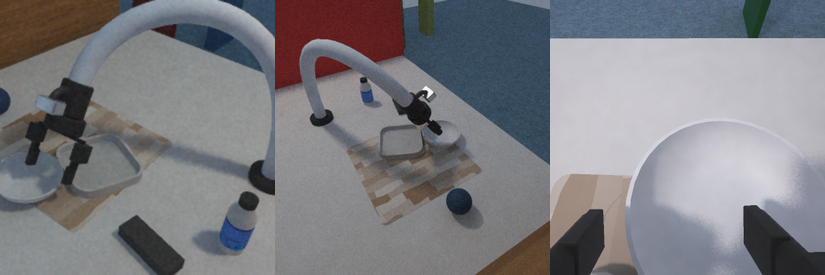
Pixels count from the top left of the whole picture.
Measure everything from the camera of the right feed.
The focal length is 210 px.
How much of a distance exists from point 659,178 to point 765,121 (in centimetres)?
11.9

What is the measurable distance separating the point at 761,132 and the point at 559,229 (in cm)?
17.3

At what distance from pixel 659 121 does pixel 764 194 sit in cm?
11.4

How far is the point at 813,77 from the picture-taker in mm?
242

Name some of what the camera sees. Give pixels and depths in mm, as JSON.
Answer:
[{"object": "bowl", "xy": [709, 198], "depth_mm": 167}]

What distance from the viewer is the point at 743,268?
5.73 inches

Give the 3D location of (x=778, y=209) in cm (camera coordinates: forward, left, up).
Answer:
(16.2, -6.7, -5.3)

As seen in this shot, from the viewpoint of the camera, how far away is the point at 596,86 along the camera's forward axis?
0.751 ft

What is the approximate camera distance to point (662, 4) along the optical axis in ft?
5.13

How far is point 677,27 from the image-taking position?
142.0cm

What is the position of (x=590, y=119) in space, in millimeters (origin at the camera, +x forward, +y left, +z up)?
(206, 101, 19)

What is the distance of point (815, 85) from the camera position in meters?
0.23

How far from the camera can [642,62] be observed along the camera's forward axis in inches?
9.85

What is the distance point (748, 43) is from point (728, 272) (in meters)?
0.25

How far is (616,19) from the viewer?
1466 millimetres
